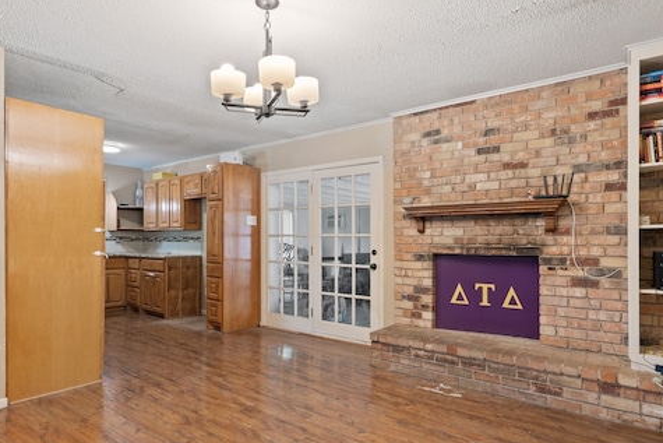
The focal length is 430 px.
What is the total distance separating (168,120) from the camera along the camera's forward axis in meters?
4.64

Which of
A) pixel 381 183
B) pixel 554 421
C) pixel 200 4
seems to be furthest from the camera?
pixel 381 183

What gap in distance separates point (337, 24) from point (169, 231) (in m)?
5.33

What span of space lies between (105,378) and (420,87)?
11.7ft

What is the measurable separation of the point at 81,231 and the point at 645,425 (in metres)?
4.06

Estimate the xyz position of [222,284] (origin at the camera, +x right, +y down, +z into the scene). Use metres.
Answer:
(-1.36, 0.78, 5.26)

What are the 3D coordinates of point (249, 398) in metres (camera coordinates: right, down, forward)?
(-0.60, 1.28, 3.05)

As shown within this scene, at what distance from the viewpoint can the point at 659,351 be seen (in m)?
2.93

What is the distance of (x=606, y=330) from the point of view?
3260 millimetres

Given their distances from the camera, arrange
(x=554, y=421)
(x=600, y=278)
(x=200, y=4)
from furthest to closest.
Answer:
(x=600, y=278) → (x=554, y=421) → (x=200, y=4)

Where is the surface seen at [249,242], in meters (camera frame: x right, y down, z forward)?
(-1.09, 0.28, 5.60)

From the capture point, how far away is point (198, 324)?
18.3 ft

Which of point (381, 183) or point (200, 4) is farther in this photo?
point (381, 183)

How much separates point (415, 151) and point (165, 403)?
3.09 m

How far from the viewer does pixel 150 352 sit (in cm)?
420

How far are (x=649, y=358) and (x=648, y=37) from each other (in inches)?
80.4

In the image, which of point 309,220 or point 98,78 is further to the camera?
point 309,220

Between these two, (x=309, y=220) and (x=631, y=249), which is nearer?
(x=631, y=249)

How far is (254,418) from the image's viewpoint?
2710mm

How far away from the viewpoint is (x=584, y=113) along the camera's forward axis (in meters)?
3.45

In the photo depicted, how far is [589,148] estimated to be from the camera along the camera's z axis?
3414 millimetres

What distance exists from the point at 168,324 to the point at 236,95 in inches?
162

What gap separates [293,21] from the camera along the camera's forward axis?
102 inches
